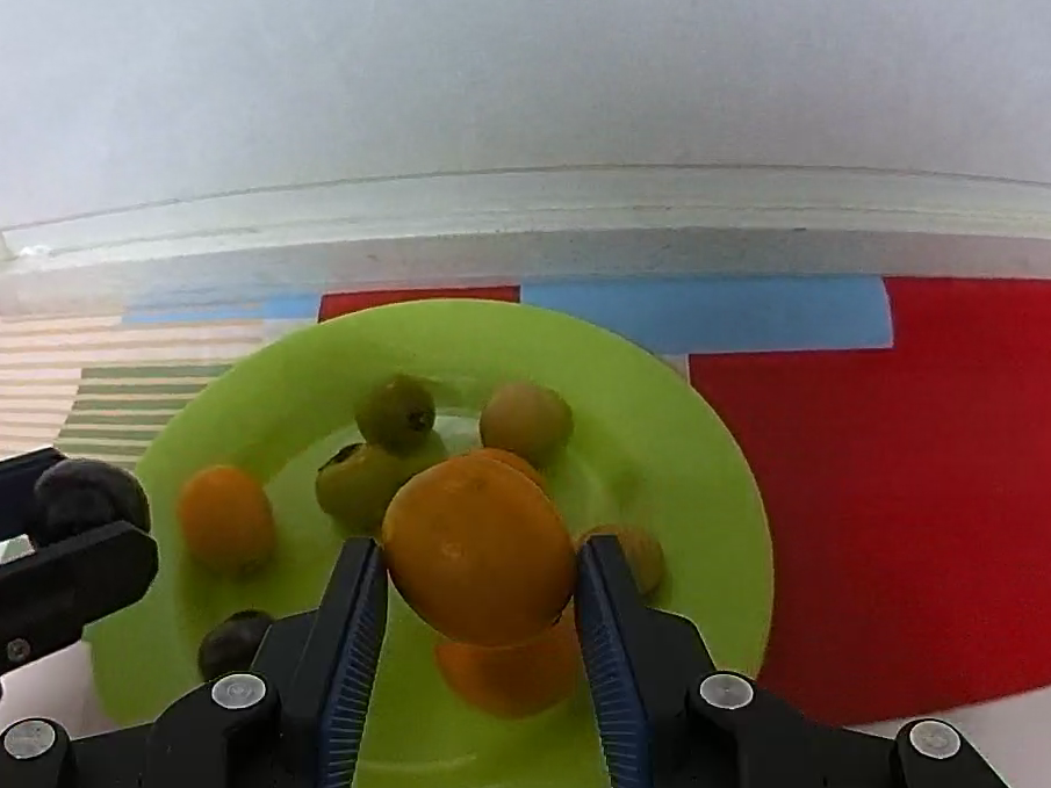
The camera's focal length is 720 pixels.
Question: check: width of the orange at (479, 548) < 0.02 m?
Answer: No.

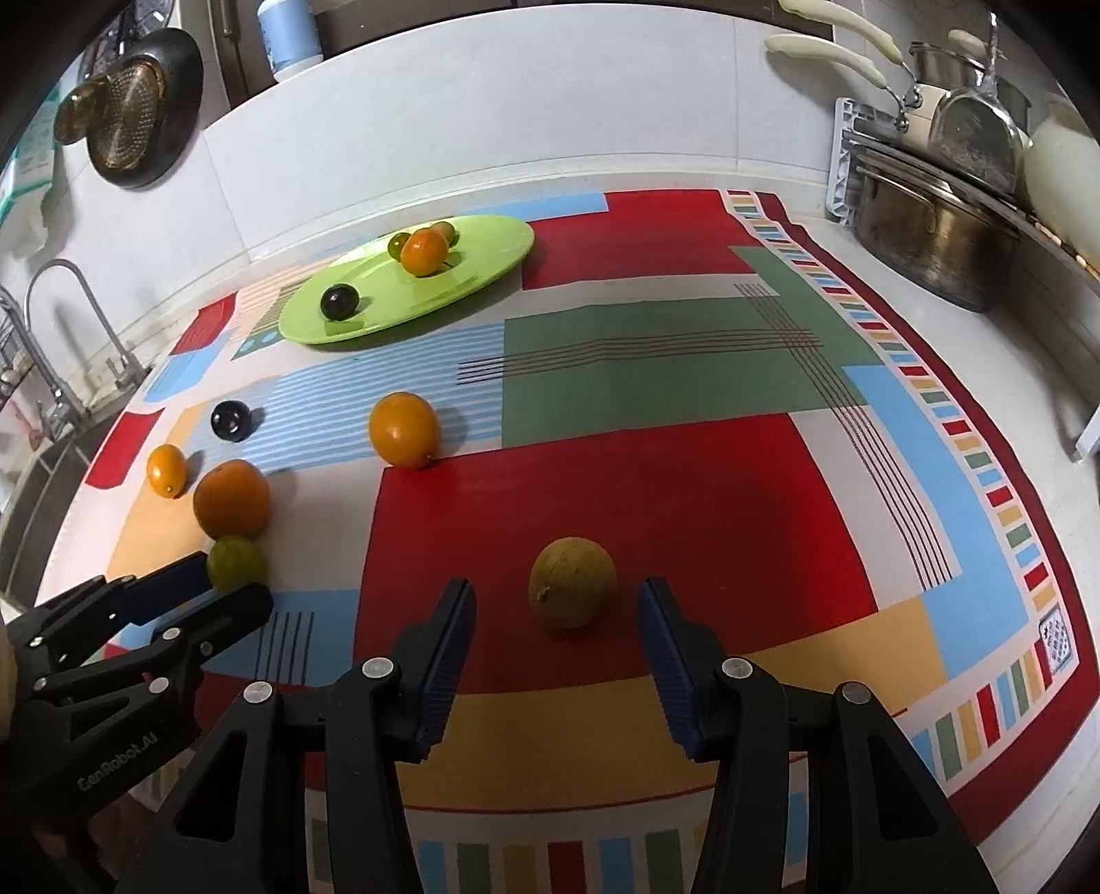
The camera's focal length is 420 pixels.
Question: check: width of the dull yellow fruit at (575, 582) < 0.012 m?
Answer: No.

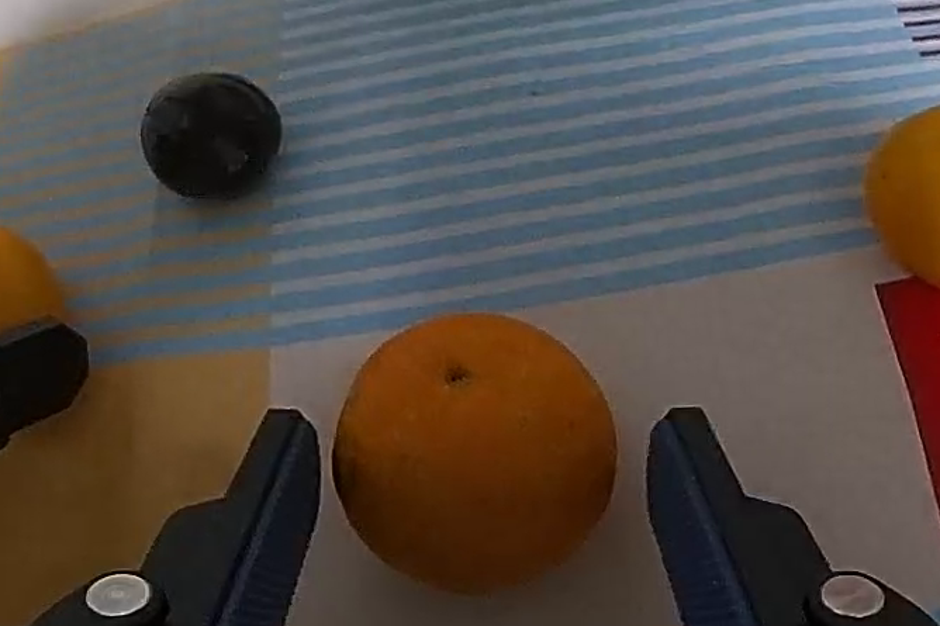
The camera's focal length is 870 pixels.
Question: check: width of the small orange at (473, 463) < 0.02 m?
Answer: No.

